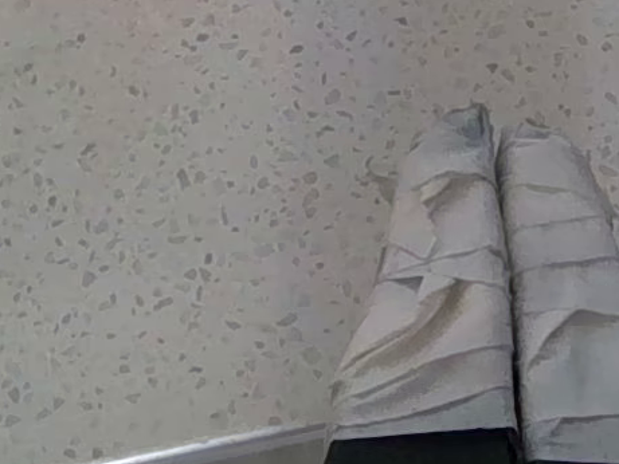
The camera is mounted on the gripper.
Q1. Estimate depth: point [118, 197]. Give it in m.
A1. Approximately 0.276 metres

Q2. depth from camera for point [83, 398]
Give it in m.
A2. Approximately 0.263 metres

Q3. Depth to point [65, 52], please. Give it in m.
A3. Approximately 0.289 metres

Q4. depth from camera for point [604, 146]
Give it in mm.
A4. Approximately 262 millimetres

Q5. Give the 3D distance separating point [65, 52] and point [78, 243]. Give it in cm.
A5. Approximately 6.4 centimetres

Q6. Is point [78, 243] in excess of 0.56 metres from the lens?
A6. Nope

